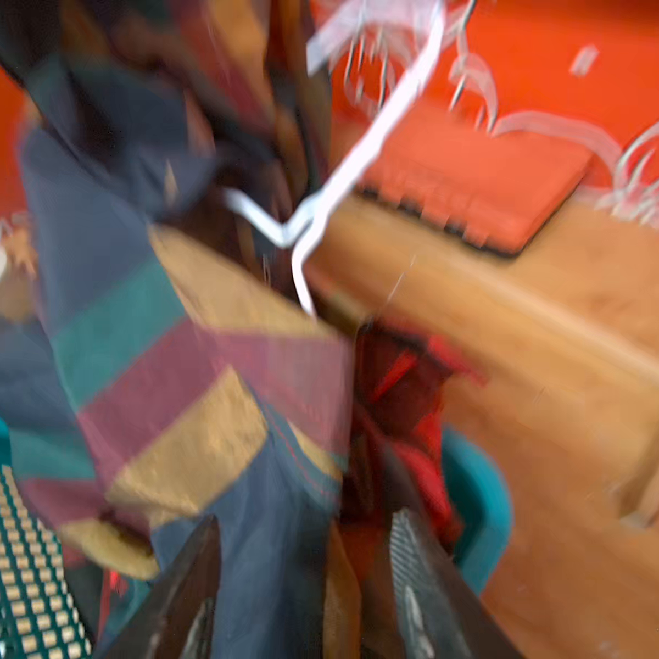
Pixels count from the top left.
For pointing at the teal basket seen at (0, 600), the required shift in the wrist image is down.
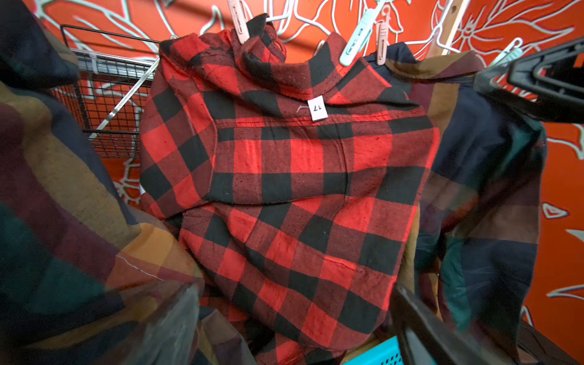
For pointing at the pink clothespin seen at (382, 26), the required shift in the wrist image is up.
